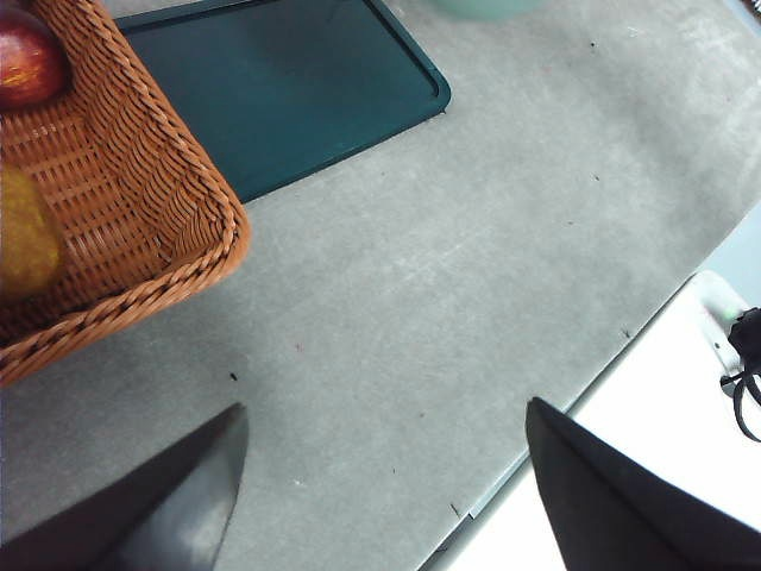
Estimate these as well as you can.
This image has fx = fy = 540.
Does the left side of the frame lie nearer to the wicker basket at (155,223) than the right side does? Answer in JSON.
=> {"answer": "yes"}
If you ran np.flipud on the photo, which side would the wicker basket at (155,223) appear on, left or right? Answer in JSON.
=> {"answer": "left"}
